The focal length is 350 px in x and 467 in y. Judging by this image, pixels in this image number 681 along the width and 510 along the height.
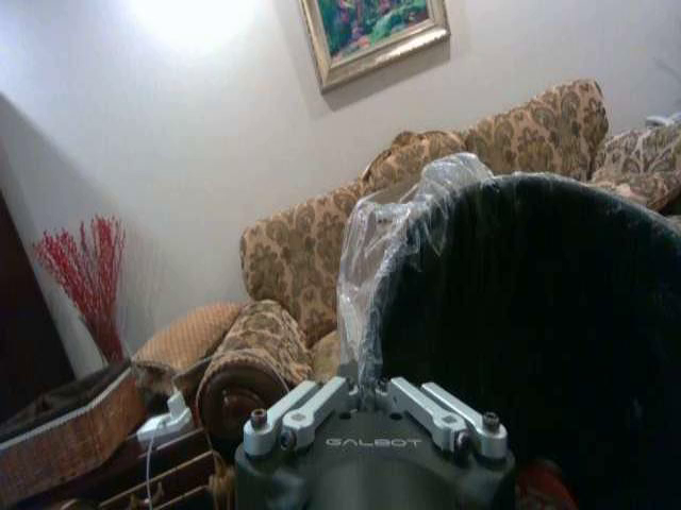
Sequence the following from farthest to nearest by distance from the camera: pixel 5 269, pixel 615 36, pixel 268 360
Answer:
1. pixel 615 36
2. pixel 5 269
3. pixel 268 360

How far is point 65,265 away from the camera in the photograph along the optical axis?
1750 millimetres

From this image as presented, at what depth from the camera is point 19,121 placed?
6.186 ft

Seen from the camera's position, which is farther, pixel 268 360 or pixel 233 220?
pixel 233 220

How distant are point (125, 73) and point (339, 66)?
120.5cm

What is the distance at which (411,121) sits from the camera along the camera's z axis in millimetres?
2095

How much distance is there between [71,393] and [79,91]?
1242 millimetres

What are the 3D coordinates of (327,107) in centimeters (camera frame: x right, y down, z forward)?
(-11.0, -67.1, 203.8)

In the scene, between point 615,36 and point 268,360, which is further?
point 615,36

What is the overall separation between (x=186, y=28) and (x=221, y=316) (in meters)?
1.227

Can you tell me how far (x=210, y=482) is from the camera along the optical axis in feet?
4.110

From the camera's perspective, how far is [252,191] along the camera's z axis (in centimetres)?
204.0

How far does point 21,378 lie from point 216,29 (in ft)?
5.629

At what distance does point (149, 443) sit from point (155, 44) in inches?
62.12

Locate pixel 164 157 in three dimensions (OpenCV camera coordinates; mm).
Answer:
(-1043, -437, 1974)

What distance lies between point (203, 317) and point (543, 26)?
92.50 inches

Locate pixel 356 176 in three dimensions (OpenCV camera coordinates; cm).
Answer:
(6.8, -37.3, 209.1)

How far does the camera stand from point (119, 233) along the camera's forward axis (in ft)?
6.505

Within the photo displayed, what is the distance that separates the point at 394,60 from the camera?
204.1 cm

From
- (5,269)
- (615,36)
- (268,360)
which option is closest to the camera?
(268,360)

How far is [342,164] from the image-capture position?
207.8 centimetres

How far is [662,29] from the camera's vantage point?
2183 millimetres

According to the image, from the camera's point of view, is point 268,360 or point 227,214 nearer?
point 268,360
